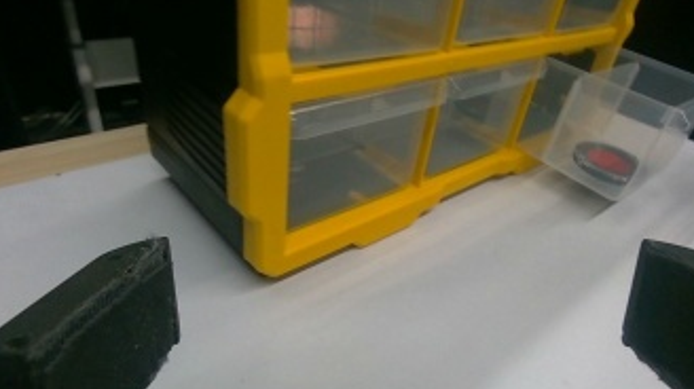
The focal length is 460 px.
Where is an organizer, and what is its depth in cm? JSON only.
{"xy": [386, 94], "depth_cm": 25.3}
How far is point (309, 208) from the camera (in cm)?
27.8
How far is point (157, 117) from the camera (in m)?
0.29
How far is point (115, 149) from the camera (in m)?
0.37
